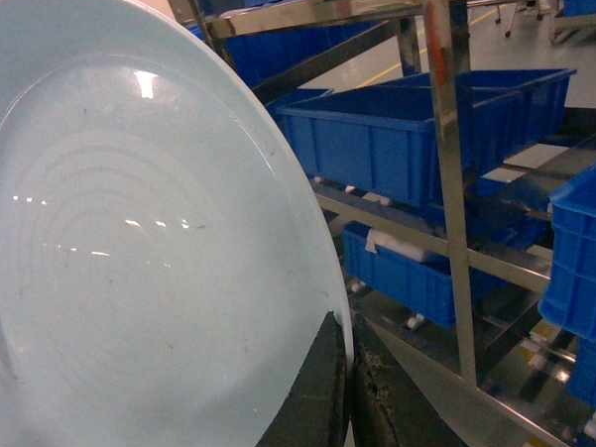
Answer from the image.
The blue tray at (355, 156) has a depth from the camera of 87.7 centimetres.
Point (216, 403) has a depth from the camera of 12.3 centimetres.
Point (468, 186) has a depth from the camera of 60.8 centimetres.
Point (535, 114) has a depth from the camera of 101.8 centimetres.
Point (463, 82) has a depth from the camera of 53.4 centimetres.
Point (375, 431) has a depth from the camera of 7.1 centimetres.
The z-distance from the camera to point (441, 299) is 100.6 centimetres.
